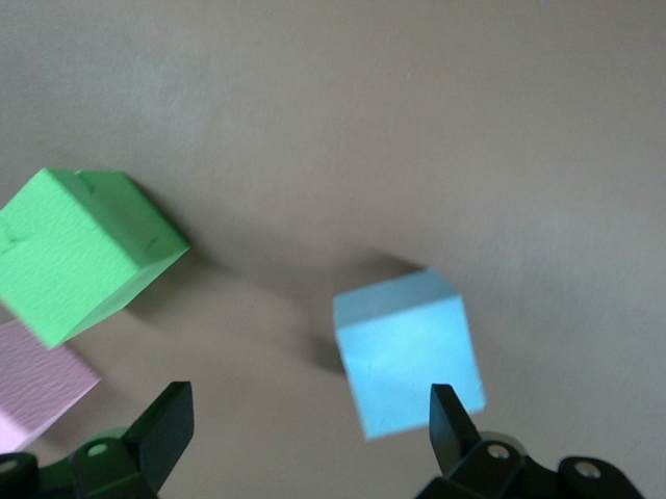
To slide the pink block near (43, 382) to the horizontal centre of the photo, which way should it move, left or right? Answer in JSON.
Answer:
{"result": "right"}
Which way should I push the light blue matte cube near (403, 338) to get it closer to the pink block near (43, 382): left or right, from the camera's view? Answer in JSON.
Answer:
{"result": "left"}
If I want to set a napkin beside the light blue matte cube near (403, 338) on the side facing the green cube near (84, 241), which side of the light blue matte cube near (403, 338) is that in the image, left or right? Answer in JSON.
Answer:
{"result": "left"}
